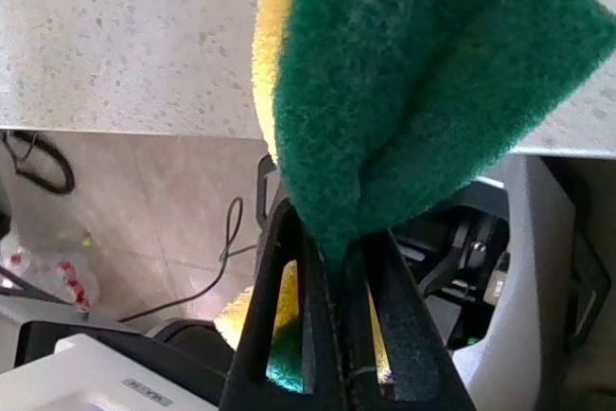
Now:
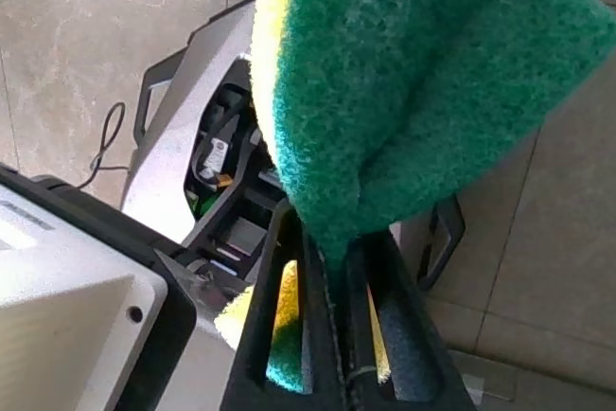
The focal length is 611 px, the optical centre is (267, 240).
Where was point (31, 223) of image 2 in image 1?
[152, 400]
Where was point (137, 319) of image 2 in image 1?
out of view
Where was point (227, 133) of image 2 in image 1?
hidden
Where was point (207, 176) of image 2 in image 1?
hidden
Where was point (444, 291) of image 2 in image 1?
[602, 336]
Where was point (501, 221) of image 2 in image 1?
out of view
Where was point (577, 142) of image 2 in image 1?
out of view
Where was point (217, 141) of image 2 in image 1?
hidden
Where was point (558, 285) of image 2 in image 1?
out of view
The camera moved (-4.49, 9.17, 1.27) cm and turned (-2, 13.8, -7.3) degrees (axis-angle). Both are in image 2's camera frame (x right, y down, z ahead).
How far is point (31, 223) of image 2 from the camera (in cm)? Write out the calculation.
Same point in image 1: (152, 400)
Lens distortion: small
Corrected for the turn = (152, 400) rotated by (2, -13.8, 7.3) degrees = (-29, 363)
Parallax in y = 363 − 223 = 140 px
Pixels from centre = 363 − 240 = 123 px
Depth = (focal length × move down − pixels from centre × move ahead) ÷ parallax = (611 × 9.17 − 123 × 1.27) ÷ 140 = (5602.87 − 156.21) ÷ 140 = 5446.66 ÷ 140 = 38.9 cm
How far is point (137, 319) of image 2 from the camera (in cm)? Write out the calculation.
Same point in image 1: out of view, so can't triangulate
Depth by eye ≈ 39.0 cm
